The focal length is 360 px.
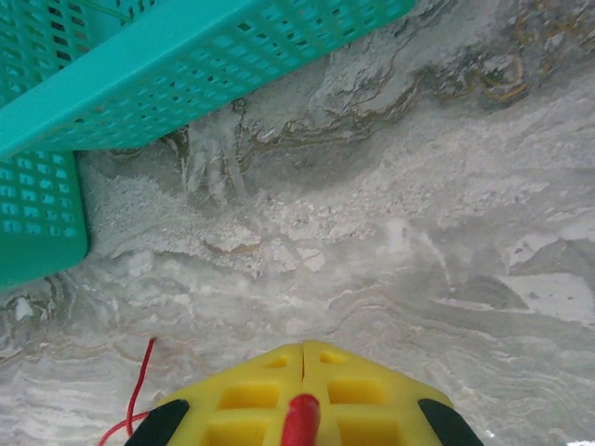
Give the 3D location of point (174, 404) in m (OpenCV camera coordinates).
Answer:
(-0.022, 0.032, 0.063)

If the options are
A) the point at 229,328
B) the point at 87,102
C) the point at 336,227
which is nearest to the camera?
the point at 87,102

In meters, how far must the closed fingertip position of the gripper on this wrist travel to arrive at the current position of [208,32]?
0.092

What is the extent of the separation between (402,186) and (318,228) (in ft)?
0.159

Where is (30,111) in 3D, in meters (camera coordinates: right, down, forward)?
(-0.089, -0.037, 0.119)

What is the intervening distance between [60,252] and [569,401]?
28.8 centimetres

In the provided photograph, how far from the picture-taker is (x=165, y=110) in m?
0.180

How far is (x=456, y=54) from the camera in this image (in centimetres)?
17.2

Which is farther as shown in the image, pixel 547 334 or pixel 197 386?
pixel 547 334

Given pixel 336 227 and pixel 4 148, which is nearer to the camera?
pixel 4 148

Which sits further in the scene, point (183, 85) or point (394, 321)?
point (394, 321)

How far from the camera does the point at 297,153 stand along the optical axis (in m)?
0.202

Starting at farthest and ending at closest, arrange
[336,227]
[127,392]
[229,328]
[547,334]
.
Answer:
1. [127,392]
2. [229,328]
3. [336,227]
4. [547,334]

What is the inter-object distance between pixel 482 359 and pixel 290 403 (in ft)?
0.438

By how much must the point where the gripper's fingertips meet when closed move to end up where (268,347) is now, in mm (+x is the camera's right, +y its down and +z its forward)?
(-18, 34, 111)

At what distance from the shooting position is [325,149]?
19.6 centimetres

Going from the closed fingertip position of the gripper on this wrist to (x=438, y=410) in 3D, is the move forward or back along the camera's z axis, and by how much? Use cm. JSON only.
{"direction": "back", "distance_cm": 3.3}

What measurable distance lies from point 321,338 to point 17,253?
179 mm

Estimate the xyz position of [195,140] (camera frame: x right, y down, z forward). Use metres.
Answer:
(-0.065, -0.053, 0.230)

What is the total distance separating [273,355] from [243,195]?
142 mm

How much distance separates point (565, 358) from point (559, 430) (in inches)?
1.19

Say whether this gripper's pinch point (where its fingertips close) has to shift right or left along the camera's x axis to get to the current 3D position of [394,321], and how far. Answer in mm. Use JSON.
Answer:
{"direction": "right", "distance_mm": 46}

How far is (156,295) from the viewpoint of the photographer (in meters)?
0.238

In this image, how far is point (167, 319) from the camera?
0.234 m

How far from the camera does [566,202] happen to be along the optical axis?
152mm

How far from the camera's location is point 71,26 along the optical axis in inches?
9.23

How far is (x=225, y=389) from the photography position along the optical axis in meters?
0.070
